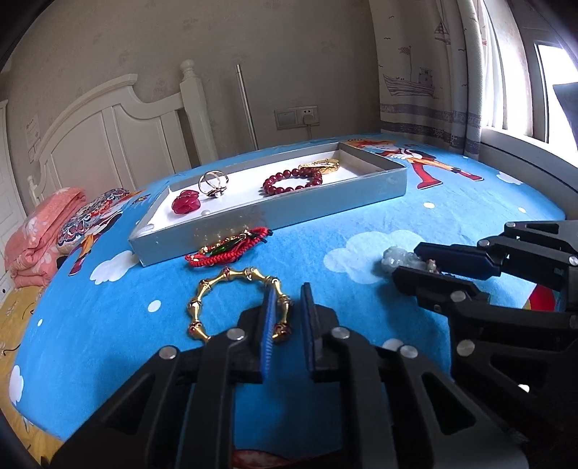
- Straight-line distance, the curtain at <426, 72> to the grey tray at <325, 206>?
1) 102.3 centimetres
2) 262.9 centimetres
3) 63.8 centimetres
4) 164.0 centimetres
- 3) 63.8 centimetres
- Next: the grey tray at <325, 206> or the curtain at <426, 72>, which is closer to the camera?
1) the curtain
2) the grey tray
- 2) the grey tray
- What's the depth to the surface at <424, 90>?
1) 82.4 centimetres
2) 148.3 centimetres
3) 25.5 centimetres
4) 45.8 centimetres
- 4) 45.8 centimetres
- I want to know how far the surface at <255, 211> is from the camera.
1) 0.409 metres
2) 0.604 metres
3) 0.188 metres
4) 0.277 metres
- 3) 0.188 metres
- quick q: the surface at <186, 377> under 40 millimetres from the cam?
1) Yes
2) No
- 2) No
